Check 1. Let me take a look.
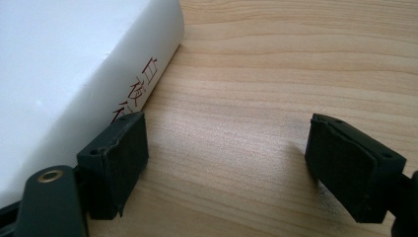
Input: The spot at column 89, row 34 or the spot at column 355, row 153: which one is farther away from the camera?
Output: The spot at column 89, row 34.
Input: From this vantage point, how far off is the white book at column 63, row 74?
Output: Approximately 0.077 metres.
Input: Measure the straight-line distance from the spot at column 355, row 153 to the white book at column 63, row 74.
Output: Approximately 0.102 metres.
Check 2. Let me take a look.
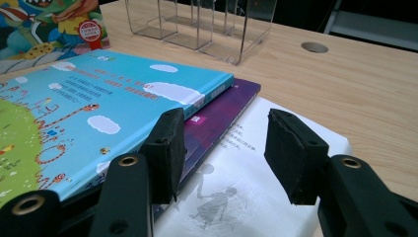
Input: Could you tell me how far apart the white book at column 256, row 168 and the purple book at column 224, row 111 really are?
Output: Approximately 0.056 metres.
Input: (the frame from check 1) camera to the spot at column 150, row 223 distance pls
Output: Approximately 0.089 metres.
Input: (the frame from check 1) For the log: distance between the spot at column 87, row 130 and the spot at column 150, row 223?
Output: Approximately 0.046 metres.
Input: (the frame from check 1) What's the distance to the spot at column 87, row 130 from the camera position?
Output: Approximately 0.076 metres.
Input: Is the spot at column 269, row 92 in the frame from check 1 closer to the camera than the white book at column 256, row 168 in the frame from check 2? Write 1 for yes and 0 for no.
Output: 1
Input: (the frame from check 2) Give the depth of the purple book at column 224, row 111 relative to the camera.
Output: Approximately 0.183 metres.
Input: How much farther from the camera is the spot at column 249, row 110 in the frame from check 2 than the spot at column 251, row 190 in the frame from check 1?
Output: 0.101 metres.
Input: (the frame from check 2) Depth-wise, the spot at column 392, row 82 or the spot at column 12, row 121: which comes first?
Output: The spot at column 12, row 121.
